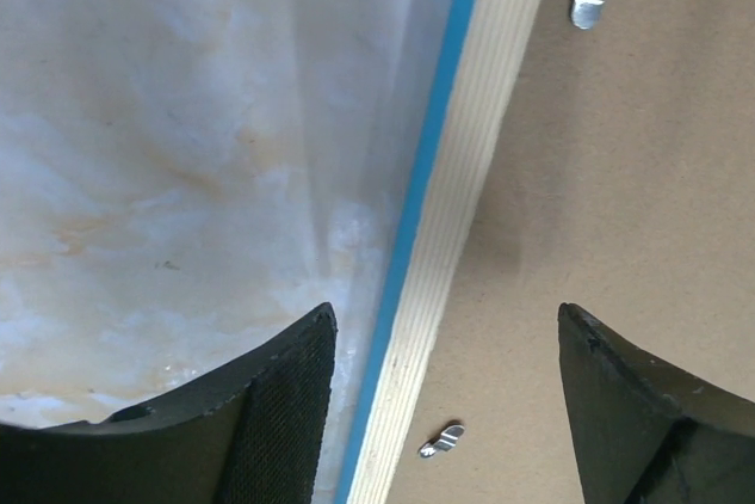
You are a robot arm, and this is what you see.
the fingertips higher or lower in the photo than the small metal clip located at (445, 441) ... higher
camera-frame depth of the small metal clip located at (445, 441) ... 204 millimetres
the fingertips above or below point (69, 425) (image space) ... above
